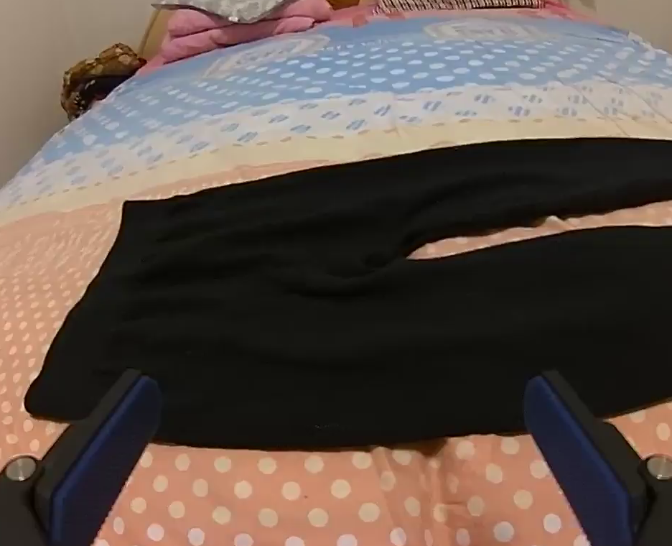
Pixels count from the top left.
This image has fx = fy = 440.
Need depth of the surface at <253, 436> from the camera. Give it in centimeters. 22.1
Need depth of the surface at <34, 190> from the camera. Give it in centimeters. 56.1
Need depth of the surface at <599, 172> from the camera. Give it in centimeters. 35.7
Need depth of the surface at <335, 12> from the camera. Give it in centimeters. 136.7
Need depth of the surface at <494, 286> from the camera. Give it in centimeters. 27.9
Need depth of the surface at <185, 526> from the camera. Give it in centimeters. 18.6
